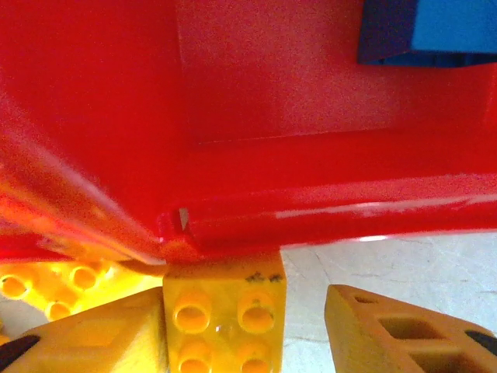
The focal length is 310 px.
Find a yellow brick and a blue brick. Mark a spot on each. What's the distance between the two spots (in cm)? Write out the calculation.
Yellow brick: at (225, 306), depth ≈ 7.7 cm
Blue brick: at (404, 33), depth ≈ 6.4 cm
Offset across the image ≈ 7.4 cm
Depth offset = 7.7 - 6.4 = 1.3 cm
Distance = √(offset across the image² + depth offset²) = √(7.4² + 1.3²) = 7.5 cm
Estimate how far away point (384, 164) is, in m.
0.07
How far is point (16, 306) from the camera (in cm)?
12.1
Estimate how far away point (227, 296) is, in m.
0.08
